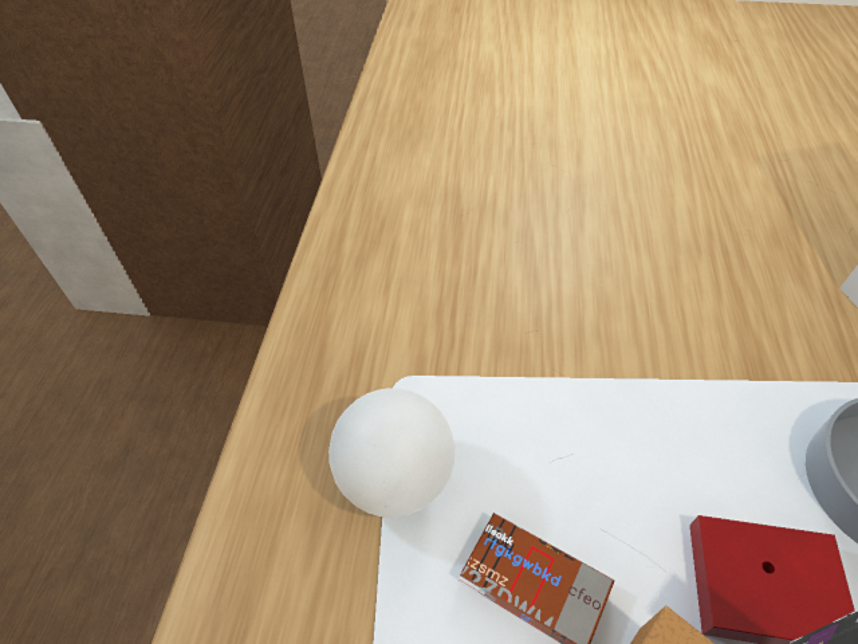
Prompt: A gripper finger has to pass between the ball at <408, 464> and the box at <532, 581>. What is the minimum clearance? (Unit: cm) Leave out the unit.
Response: 2.9

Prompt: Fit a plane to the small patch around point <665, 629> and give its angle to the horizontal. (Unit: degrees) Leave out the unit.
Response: 0

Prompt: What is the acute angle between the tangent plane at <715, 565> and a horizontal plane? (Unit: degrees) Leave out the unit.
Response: 0

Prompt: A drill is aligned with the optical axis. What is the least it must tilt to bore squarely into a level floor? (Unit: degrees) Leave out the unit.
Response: 39

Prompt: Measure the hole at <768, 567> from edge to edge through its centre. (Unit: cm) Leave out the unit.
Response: 0.6

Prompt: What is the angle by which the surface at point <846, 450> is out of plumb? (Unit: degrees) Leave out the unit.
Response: 90

